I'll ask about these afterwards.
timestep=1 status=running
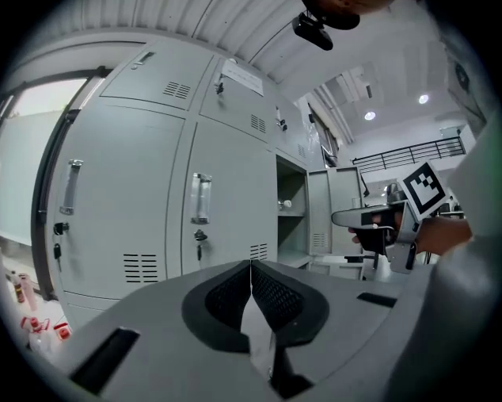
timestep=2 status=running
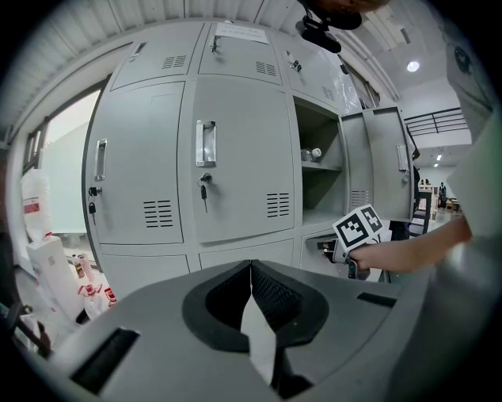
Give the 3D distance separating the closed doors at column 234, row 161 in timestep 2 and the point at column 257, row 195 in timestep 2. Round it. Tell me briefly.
Roughly 4 inches.
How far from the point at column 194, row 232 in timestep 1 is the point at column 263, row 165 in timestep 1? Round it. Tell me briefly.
I'd say 11 inches.
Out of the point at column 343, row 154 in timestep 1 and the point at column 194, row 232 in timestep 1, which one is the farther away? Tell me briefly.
It's the point at column 343, row 154 in timestep 1.
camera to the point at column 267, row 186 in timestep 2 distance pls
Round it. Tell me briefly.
The camera is 12 inches from the point at column 267, row 186 in timestep 2.
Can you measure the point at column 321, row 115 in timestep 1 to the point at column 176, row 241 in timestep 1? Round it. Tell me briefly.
About 218 inches.
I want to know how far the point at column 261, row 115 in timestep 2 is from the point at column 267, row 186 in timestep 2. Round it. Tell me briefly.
Close to 8 inches.
